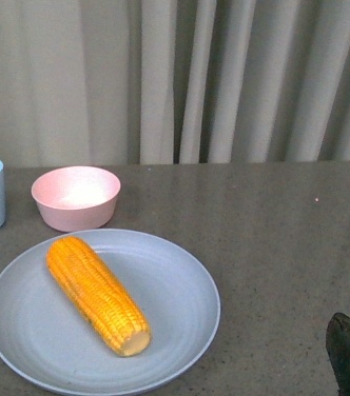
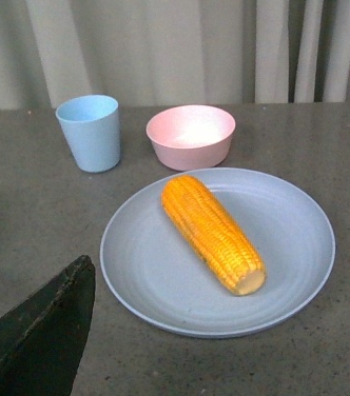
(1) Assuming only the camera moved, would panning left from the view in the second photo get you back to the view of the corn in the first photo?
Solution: No.
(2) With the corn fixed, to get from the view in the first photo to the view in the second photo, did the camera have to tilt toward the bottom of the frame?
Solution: Yes.
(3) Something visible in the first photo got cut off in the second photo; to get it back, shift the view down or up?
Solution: Up.
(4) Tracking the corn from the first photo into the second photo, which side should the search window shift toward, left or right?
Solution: Right.
